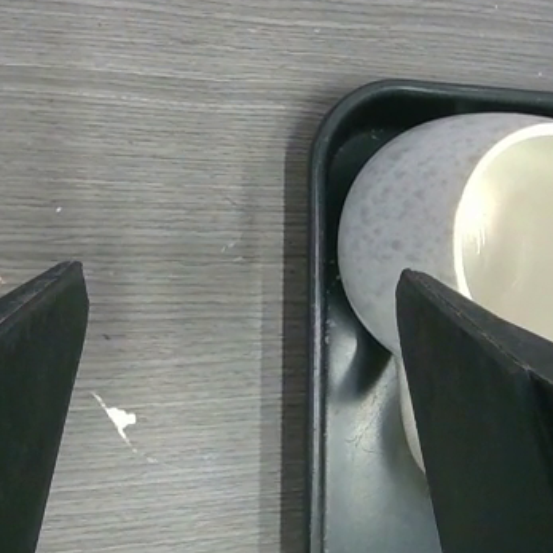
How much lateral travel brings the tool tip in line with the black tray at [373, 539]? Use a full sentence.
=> Taken left-right from the claw, the black tray at [373, 539] is located 5.5cm right.
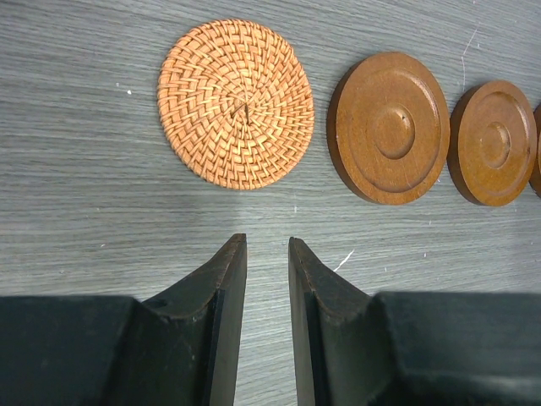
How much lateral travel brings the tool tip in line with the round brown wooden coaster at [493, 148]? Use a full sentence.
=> Taken left-right from the claw, the round brown wooden coaster at [493, 148] is located 20.1cm right.
